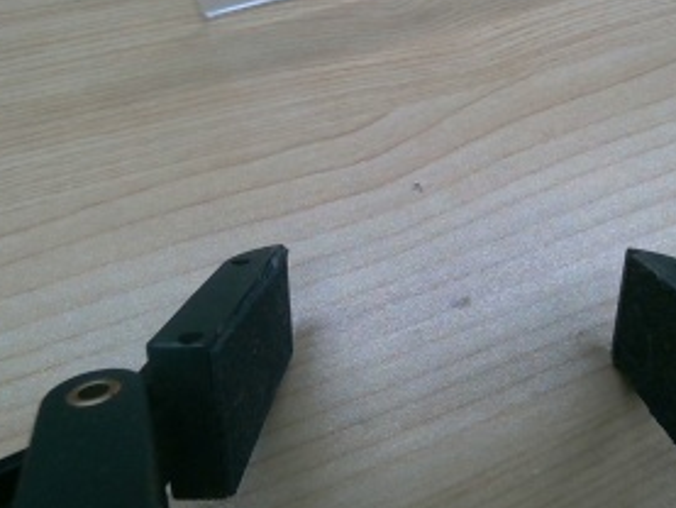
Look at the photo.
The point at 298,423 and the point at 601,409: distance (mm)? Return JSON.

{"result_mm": 60}

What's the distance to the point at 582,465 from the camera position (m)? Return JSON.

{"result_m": 0.095}

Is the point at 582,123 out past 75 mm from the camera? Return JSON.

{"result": true}

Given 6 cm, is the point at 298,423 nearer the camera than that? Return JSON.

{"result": false}

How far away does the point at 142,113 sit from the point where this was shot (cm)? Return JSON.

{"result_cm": 14.9}

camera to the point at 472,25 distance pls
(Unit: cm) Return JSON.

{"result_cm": 15.4}

